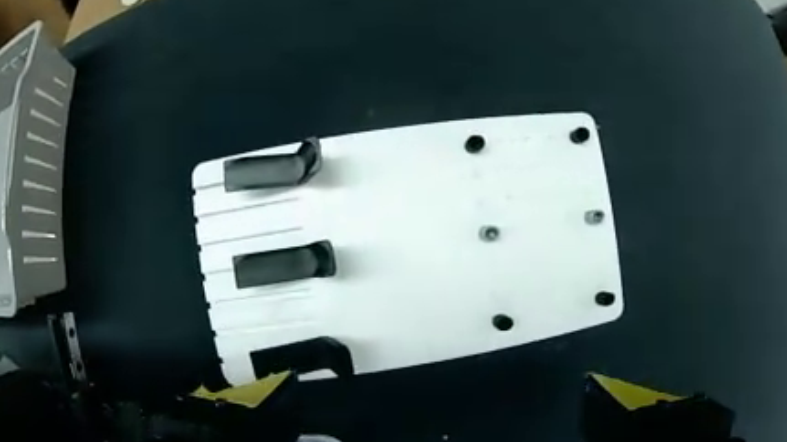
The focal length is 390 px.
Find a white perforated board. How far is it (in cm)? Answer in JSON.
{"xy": [400, 199], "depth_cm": 24.9}
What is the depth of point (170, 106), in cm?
23.5
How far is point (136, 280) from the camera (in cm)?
22.9
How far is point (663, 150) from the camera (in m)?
0.287
